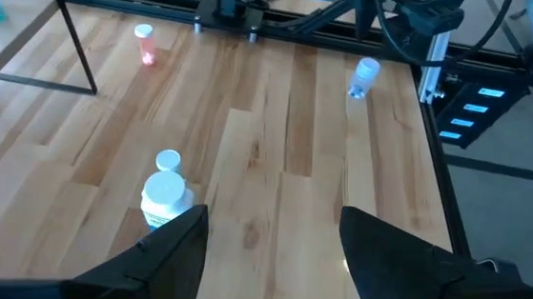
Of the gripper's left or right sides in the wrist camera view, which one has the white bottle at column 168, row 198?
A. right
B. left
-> B
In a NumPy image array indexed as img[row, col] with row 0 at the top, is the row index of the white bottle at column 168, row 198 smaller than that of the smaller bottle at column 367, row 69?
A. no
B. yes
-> A
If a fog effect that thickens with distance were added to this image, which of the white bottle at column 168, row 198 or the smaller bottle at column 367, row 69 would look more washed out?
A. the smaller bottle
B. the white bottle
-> A
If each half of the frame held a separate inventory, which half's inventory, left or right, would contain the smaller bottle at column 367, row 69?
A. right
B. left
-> A
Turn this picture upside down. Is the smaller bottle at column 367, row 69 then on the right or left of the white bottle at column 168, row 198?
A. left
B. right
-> A
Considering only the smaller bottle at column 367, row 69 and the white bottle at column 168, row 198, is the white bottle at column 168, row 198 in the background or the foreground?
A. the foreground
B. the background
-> A
